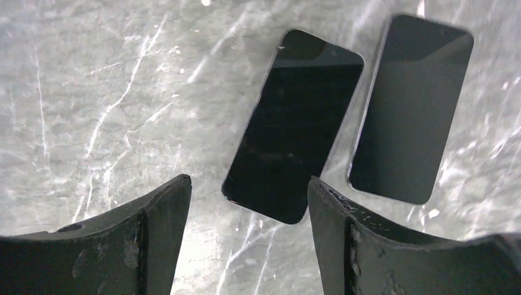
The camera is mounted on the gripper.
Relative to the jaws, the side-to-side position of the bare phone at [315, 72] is 0.049 m to the right.
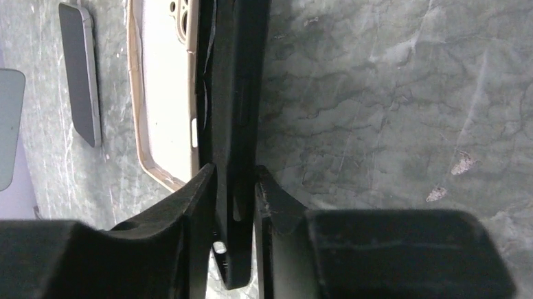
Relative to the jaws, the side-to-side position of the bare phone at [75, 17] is 0.158 m to the left.
